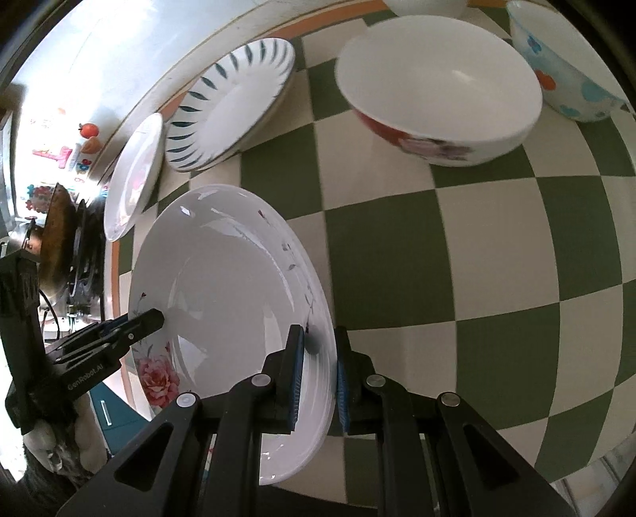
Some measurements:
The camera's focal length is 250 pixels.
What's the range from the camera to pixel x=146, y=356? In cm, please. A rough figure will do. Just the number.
17
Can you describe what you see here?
Several white bowls and plates with painted patterns sit on a green and cream checked surface, with black gripper fingers around the edge of an oval floral plate.
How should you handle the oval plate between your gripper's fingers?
Grip its rim gently and keep it steady, since it looks breakable and could slip.
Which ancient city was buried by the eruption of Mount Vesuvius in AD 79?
Pompeii
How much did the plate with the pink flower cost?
I can't tell from the photo.
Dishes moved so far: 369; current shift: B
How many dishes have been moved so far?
So far, 369 dishes have been moved.
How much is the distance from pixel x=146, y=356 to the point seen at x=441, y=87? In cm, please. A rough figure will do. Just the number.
32
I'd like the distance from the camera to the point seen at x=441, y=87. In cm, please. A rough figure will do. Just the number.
12
